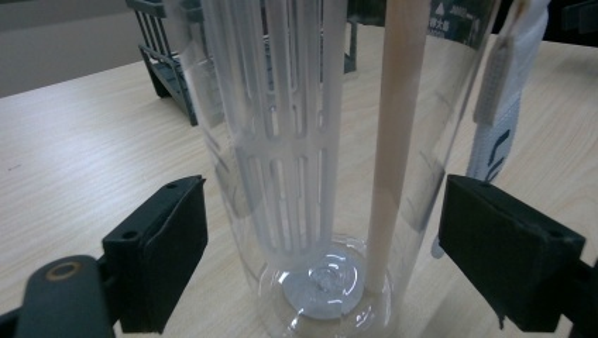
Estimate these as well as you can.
Operator: Report the depth value at the point at (154, 285).
1. 4.5 inches 2. 2.7 inches
Robot: 2
Operator: Report the depth value at the point at (31, 44).
1. 87.7 inches 2. 25.2 inches 3. 47.0 inches 4. 13.5 inches
Robot: 3
Operator: Report the depth value at the point at (17, 106).
1. 14.0 inches 2. 25.4 inches
Robot: 1
Operator: Report the depth value at the point at (103, 42).
1. 11.5 inches 2. 24.6 inches 3. 52.7 inches
Robot: 3
Operator: Report the depth value at the point at (64, 152).
1. 2.3 inches 2. 10.6 inches 3. 4.9 inches
Robot: 2
